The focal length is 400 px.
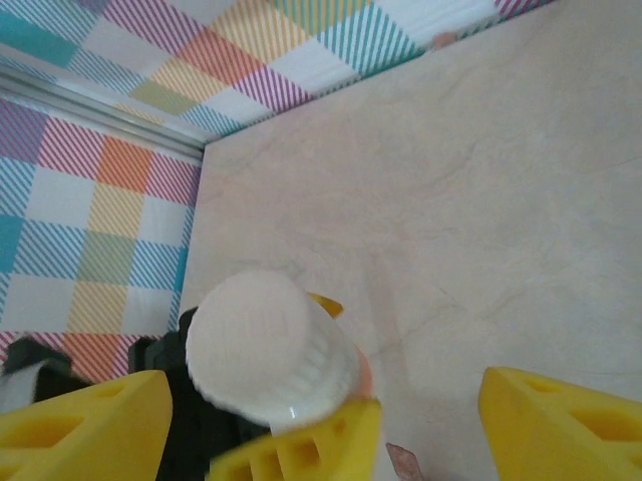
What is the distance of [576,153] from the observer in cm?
30.3

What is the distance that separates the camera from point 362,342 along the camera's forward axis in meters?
0.414

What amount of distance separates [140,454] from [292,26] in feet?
1.475

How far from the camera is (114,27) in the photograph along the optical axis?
0.473 meters

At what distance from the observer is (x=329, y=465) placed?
0.127 metres

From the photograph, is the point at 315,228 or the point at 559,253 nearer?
the point at 559,253

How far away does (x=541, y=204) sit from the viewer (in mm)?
315

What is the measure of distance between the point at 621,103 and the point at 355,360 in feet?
0.966

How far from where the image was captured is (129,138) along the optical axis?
28.82 inches

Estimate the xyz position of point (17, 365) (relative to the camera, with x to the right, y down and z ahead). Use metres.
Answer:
(-0.098, 0.040, 0.128)

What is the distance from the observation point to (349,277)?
1.455 feet

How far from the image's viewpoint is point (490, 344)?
32.3cm

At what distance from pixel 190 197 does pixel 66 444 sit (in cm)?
79.5

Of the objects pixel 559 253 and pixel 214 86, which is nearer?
pixel 559 253

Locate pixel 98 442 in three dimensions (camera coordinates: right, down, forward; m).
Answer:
(-0.036, 0.034, 0.065)

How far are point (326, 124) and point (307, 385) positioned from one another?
1.492 feet

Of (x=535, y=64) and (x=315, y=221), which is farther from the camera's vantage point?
(x=315, y=221)
